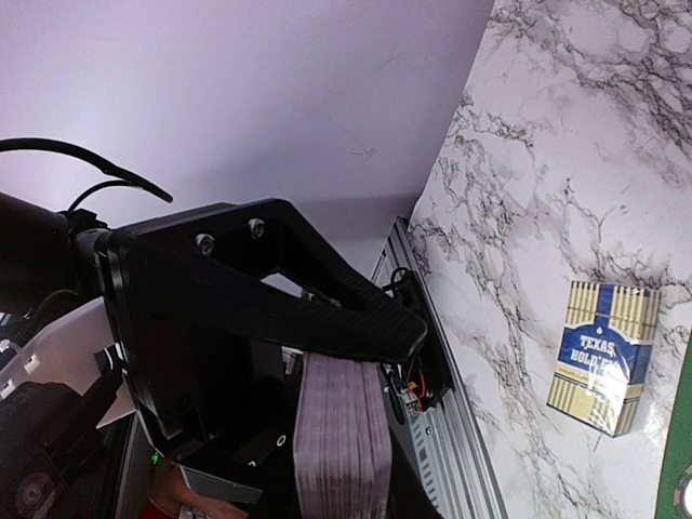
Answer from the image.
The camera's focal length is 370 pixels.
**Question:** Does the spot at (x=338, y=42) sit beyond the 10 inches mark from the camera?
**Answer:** Yes

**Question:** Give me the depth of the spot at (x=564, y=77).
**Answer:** It's roughly 10.3 inches from the lens.

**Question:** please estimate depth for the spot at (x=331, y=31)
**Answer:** It's 16.9 inches away.

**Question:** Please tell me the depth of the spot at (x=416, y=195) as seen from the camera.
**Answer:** Close to 23.8 inches.

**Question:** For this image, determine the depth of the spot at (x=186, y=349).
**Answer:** Estimated at 4.6 inches.

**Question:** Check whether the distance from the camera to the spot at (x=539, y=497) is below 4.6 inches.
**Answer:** No

